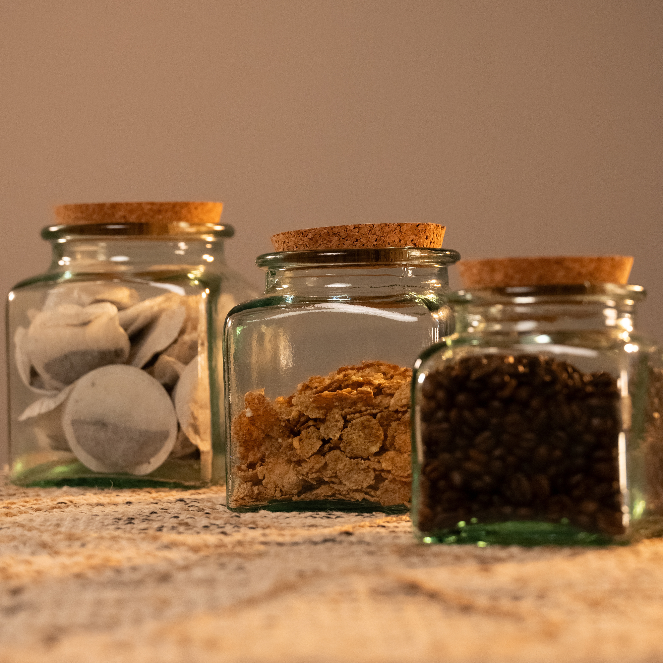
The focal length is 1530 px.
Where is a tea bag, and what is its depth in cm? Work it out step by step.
Pixel: (119, 421)
Edges: (70, 394), (171, 449)
Span in the image = sqrt((171 - 70)**2 + (449 - 394)**2) = 115 px
Real span ~ 5.6 cm
Depth = focal length * real span / span in the image = 1530 * 5.6 / 115 = 74.5 cm
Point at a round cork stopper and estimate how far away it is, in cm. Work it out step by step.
Pixel: (361, 236)
Edges: (272, 240), (443, 232)
Span in the image = sqrt((443 - 272)**2 + (240 - 232)**2) = 171 px
Real span ~ 7.8 cm
Depth = focal length * real span / span in the image = 1530 * 7.8 / 171 = 69.8 cm
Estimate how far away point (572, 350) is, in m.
0.599
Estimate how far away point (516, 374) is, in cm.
59.2
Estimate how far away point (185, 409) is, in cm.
74.9
